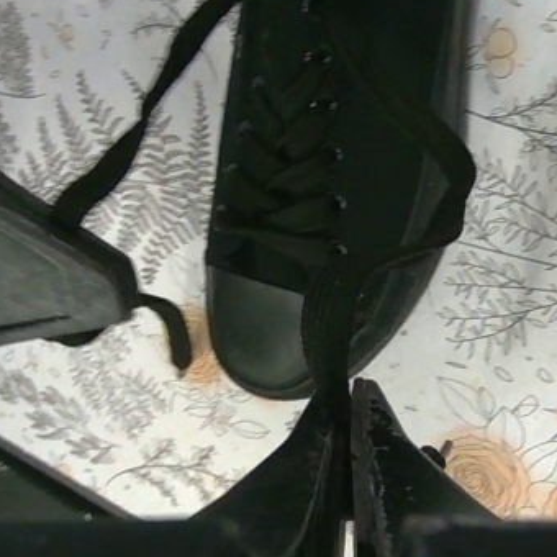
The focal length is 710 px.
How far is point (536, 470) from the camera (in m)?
0.269
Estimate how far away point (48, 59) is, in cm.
34.5
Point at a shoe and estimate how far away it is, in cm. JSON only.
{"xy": [354, 10], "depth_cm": 20.8}
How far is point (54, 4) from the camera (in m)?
0.335
